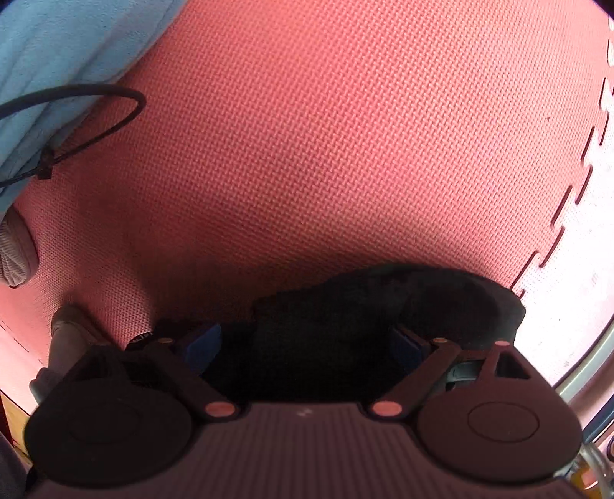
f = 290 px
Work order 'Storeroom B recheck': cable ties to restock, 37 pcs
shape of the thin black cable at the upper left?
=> a curved loop
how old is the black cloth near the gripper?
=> The photo doesn't show its age, so I can't tell.
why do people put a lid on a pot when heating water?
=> A lid keeps heat in, so the water boils sooner.
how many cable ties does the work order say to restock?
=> It says to restock 37 pcs.
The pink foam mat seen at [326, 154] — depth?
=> ~17.0 centimetres
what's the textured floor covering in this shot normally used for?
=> It's normally used to cushion a floor for standing, playing or exercising.
